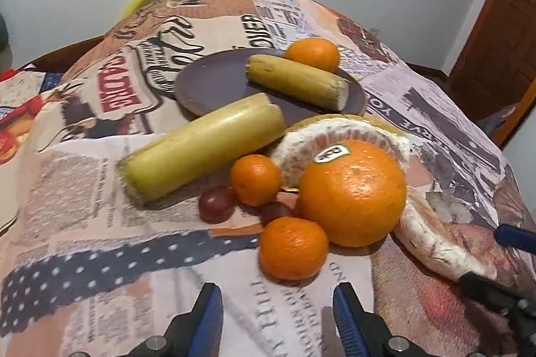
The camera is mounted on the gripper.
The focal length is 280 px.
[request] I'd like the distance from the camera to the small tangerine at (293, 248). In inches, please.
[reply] 5.3 inches.
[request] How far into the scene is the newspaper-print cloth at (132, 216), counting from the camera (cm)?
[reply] 15.8 centimetres.
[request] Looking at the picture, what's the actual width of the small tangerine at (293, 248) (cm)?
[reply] 3.6 centimetres.
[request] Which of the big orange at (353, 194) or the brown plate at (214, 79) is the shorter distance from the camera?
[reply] The big orange.
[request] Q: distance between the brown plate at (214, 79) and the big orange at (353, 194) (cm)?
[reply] 20.9 centimetres.
